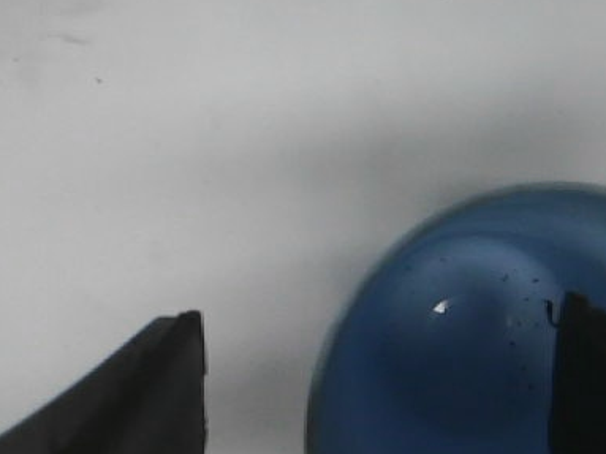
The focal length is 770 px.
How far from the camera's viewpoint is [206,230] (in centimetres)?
19.7

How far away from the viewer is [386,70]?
19.5 cm

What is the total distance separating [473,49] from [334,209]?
54 millimetres

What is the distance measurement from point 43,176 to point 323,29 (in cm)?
7.8

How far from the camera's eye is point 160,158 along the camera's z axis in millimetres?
197

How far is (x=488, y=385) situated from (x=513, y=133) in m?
0.063

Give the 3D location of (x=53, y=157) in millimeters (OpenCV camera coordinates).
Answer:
(-61, -17, 198)

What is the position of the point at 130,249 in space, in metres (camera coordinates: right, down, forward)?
(-0.042, 0.005, 0.198)

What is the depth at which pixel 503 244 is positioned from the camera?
0.186 meters

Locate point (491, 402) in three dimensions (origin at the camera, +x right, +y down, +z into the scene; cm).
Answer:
(4.6, 4.3, 18.8)

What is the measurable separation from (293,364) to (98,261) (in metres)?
0.054

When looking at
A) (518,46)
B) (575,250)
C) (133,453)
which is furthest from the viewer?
(518,46)

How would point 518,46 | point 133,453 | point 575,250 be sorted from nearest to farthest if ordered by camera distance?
point 133,453 < point 575,250 < point 518,46

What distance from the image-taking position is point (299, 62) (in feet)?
0.642

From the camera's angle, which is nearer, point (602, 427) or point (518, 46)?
point (602, 427)

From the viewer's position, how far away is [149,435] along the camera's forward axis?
0.321 feet

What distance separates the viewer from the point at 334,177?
0.196m

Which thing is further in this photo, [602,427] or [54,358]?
[54,358]

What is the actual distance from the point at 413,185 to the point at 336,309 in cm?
3.7

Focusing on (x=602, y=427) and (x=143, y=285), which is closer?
(x=602, y=427)

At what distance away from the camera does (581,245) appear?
0.171m

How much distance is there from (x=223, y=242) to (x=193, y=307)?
0.057ft

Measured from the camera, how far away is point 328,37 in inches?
7.69
